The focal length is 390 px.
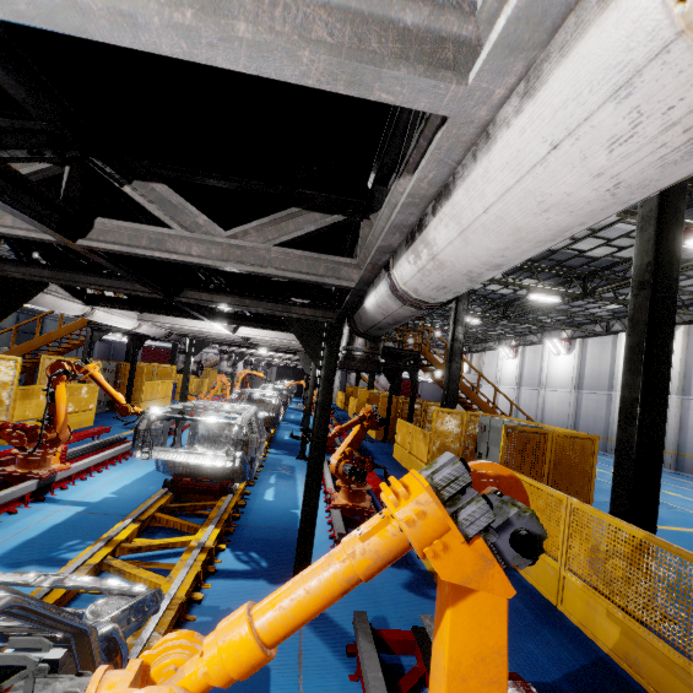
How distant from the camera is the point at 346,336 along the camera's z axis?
4.78 metres

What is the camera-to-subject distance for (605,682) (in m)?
3.78

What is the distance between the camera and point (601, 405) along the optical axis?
1030 inches

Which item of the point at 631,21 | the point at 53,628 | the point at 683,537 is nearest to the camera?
the point at 631,21

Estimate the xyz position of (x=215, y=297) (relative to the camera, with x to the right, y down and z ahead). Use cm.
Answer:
(-157, -58, 477)

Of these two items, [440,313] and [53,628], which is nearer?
[53,628]

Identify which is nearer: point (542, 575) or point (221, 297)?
point (221, 297)

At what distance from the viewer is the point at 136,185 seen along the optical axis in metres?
2.81

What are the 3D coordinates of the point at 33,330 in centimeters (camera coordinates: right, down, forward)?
(-1811, -87, 2322)

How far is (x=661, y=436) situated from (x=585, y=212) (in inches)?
239

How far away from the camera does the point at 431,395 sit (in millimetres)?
56236

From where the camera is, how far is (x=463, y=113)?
0.98m

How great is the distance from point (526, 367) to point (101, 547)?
121 ft

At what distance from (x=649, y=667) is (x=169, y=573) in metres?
5.45

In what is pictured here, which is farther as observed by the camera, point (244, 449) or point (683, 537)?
point (683, 537)

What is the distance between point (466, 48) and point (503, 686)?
2.15m

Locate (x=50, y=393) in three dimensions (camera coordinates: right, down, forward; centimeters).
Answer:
(-505, 81, 680)

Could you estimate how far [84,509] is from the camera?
21.6ft

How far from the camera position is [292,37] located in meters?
0.86

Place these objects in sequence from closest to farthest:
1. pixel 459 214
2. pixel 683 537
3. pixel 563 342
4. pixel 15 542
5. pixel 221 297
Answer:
1. pixel 459 214
2. pixel 221 297
3. pixel 15 542
4. pixel 683 537
5. pixel 563 342

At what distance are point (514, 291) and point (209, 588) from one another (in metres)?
22.7

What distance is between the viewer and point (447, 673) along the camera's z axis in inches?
58.2

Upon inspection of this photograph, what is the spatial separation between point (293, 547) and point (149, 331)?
6.44m
